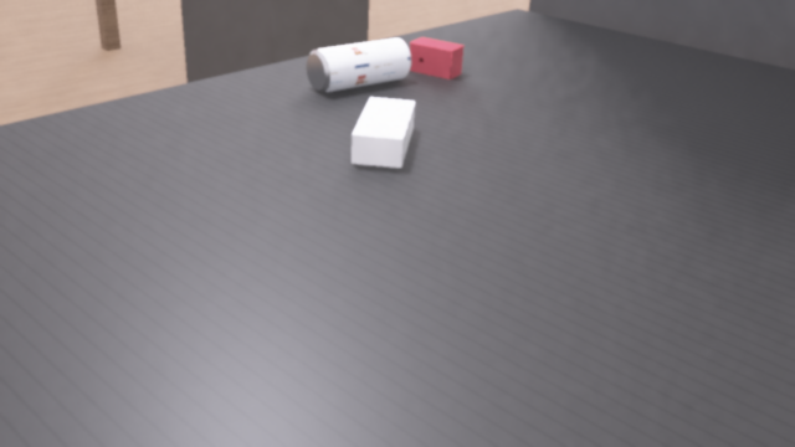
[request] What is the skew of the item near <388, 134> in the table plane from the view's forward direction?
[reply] 5 deg.
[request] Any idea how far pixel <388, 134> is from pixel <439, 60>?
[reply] 31.7 cm.
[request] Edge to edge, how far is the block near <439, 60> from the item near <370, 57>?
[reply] 3.0 cm.
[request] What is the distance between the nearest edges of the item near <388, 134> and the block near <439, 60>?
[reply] 20.1 cm.
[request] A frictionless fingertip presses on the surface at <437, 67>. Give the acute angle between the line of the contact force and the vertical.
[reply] 90 deg.
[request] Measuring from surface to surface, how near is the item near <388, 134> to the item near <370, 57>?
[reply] 10.1 cm.
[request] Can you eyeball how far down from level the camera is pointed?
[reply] 28 deg.
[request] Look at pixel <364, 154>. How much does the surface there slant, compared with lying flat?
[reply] 90 deg.
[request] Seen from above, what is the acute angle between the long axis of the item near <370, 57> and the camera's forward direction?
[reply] 52 deg.
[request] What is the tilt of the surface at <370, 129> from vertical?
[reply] 89 deg.
